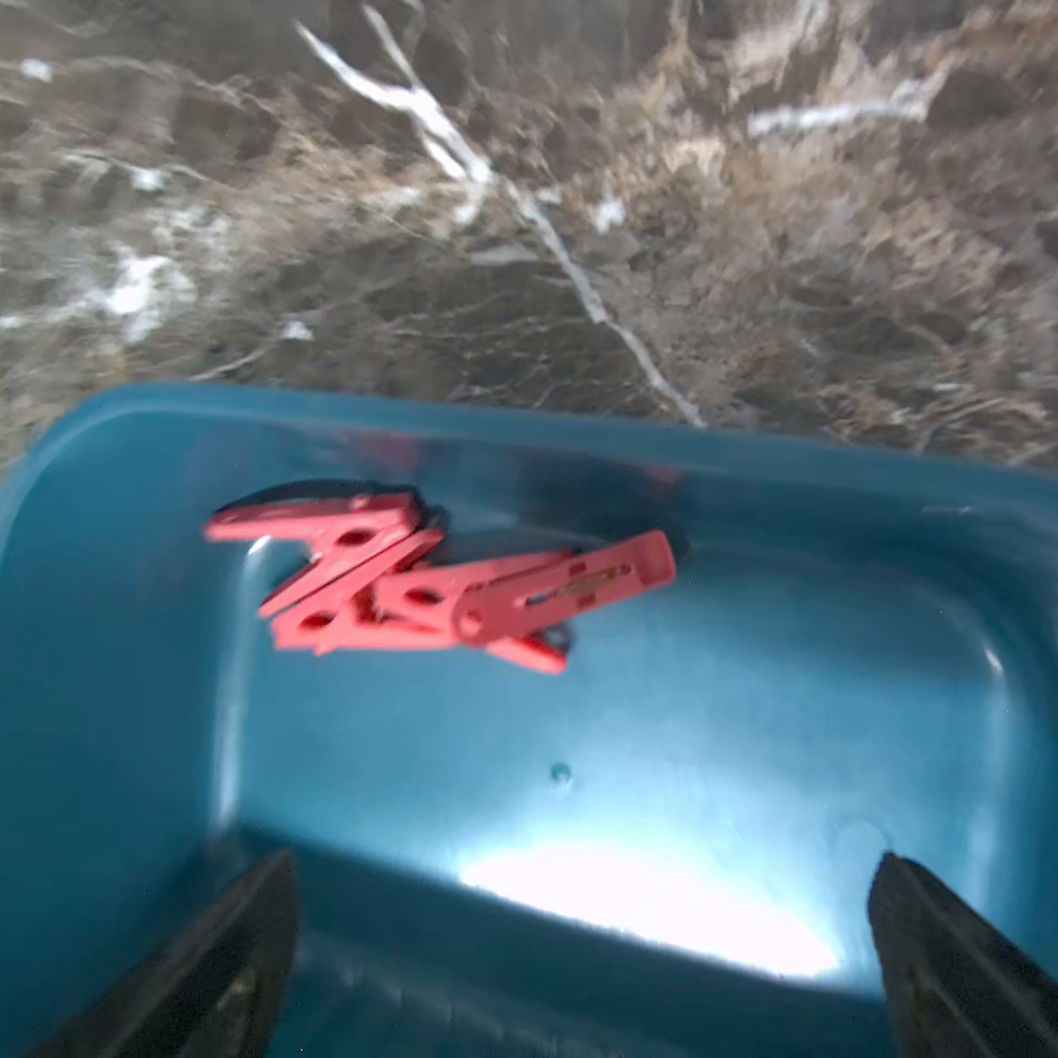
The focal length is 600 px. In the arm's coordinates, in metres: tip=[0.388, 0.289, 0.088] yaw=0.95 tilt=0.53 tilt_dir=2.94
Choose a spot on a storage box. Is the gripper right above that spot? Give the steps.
Storage box: at (658, 778)
Spot straight below the gripper: (641, 749)
Error right in the image ~ 0.004 m
Error up in the image ~ -0.007 m
Image right, in the arm's axes = (cos(yaw), sin(yaw)) = (cos(0.95), sin(0.95)) = (0.582, 0.813)
Image up, in the arm's axes = (-sin(yaw), cos(yaw)) = (-0.813, 0.582)
Move = error right * image right + error up * image up = 0.004 * (0.582, 0.813) + (-0.007) * (-0.813, 0.582) = (0.008, -0.001) m
Target = tip + move = (0.388, 0.289) + (0.008, -0.001) = (0.396, 0.288) m
Distance to move = sqrt(0.008**2 + (-0.001)**2) = 0.008 m
Lined up (within 0.02 m)? 0.008 < 0.02, so yes
